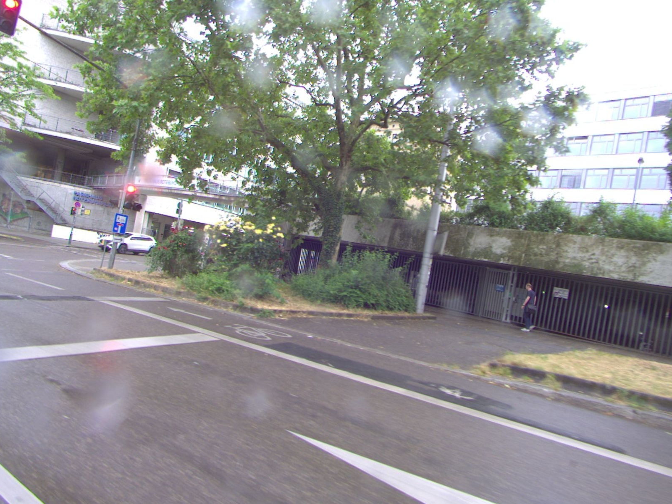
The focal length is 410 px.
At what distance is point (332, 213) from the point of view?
16.6m

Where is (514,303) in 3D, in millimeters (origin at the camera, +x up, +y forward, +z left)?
(-2261, 18735, -8196)

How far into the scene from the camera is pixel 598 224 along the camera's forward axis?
55.7ft

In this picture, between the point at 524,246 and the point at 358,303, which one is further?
the point at 524,246

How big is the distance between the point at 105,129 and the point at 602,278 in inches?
776

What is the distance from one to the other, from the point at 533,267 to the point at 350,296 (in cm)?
902

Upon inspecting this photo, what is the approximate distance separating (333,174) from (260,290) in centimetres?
976

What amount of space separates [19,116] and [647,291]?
4281 cm

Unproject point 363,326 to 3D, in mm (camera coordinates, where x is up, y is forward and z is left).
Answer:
(-1857, 10617, -700)

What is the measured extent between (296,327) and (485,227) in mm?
12922

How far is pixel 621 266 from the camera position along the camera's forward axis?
50.4 ft

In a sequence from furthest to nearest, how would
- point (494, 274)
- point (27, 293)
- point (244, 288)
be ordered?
1. point (494, 274)
2. point (244, 288)
3. point (27, 293)

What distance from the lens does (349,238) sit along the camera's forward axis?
24118 mm

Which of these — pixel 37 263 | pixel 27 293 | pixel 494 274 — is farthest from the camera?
pixel 494 274

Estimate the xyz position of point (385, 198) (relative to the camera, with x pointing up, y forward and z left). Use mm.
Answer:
(2992, 24169, -2928)

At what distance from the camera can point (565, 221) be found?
57.5 ft

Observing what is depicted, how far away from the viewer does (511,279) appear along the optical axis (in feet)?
62.1

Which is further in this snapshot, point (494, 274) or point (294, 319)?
point (494, 274)

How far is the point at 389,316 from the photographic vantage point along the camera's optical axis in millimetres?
13409

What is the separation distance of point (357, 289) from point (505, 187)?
5249 mm

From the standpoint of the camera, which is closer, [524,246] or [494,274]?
[524,246]

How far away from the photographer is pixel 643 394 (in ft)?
19.5

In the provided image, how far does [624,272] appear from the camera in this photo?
15243 millimetres
